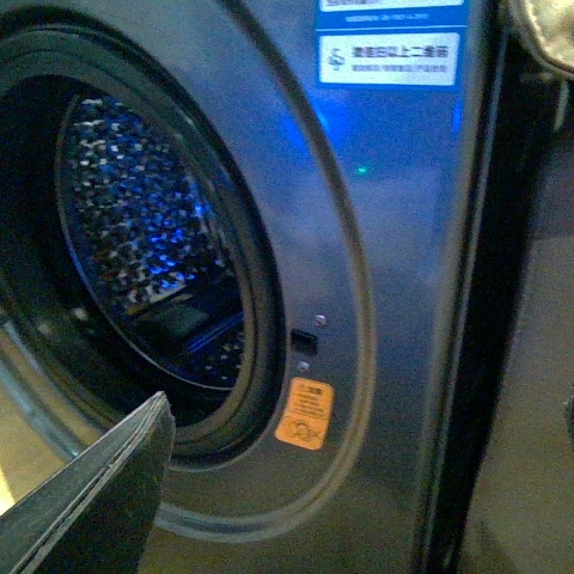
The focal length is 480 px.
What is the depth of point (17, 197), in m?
0.466
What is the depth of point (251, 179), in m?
0.274
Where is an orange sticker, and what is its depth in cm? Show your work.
Pixel: (305, 413)
Endpoints: (285, 406), (329, 420)
Apparent size = sqrt((329 - 285)^2 + (420 - 406)^2) = 46 px
Real size: about 3.3 cm
Distance = focal length * real size / apparent size = 480 * 3.3 / 46 = 34.4 cm
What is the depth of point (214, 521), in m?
0.430
